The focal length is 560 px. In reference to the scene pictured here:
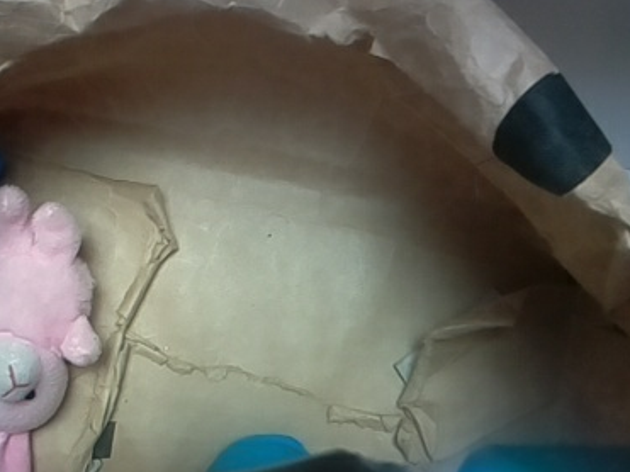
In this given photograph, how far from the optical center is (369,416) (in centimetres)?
20.5

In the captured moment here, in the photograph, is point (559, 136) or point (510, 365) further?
point (510, 365)

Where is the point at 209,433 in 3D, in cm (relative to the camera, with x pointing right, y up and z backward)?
(-3.7, -7.2, -19.6)

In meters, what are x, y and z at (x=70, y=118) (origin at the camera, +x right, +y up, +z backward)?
(-0.088, 0.044, -0.197)

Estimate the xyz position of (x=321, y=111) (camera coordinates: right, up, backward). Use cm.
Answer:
(0.2, 4.3, -20.2)

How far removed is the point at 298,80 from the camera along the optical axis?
7.66 inches

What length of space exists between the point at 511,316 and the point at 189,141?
130mm

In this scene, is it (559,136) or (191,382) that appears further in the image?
(191,382)

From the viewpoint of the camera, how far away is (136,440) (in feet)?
0.630

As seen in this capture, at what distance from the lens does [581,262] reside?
0.500 ft

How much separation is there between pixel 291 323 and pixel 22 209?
102 millimetres

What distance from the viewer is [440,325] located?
0.213 metres

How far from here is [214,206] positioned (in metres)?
0.210

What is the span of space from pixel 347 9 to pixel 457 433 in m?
0.148

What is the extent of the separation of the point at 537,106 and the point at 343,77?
8.4 centimetres

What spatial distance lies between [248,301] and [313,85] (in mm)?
78

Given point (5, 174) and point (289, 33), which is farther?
point (5, 174)

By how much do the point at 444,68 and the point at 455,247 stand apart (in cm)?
10.2

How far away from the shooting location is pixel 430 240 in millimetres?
218

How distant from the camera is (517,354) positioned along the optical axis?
21.3 centimetres

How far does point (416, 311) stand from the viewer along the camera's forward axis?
0.213 metres
